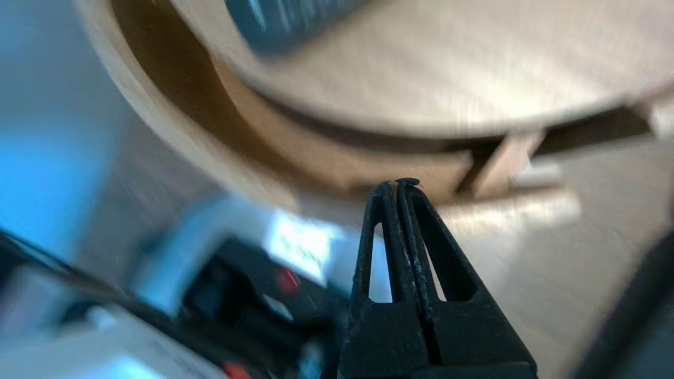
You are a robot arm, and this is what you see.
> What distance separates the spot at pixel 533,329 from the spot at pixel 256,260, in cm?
Approximately 56.5 cm.
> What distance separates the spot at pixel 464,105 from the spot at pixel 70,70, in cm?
Approximately 85.6 cm.
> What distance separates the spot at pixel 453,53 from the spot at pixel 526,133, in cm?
Approximately 5.3 cm.
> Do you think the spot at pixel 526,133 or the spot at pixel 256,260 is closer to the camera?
The spot at pixel 526,133.
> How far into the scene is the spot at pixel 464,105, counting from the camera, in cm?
Approximately 16.1 cm.
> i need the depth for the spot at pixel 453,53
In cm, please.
Approximately 15.9 cm.
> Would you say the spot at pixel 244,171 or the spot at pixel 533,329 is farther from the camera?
The spot at pixel 533,329.
